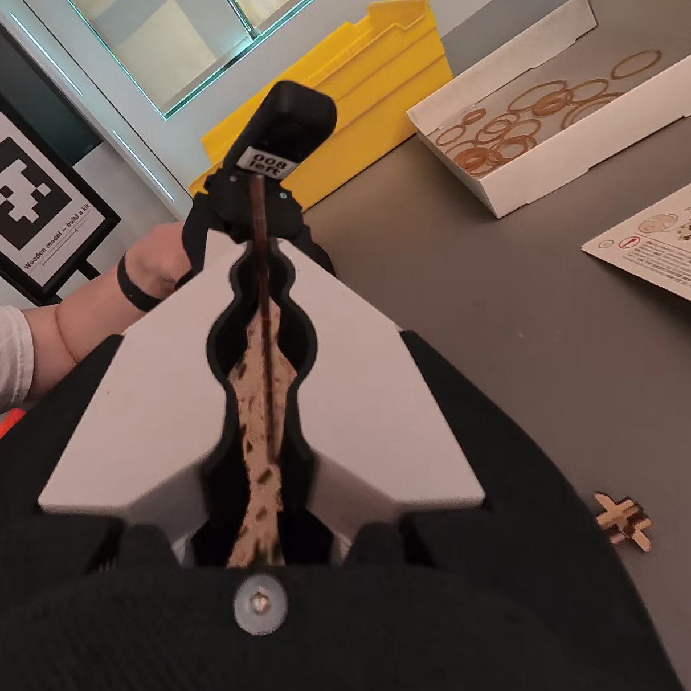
The picture puts the spot at x=151, y=131 at a depth of 2452 millimetres.
From the look of it, the spot at x=618, y=169 is 289 millimetres from the camera.
The spot at x=664, y=46 is at a depth of 338 millimetres.
The distance separating the spot at x=492, y=389 and the spot at x=151, y=131 is roughly 2855 millimetres.
The z-distance from the camera to the spot at x=492, y=389 is 239 millimetres.
Along the camera's viewing axis, the spot at x=98, y=230 is 833 millimetres out.
The spot at x=111, y=115 appears at a camera distance of 2272 millimetres.
The distance from the camera to the spot at x=110, y=56 is 2181 millimetres.
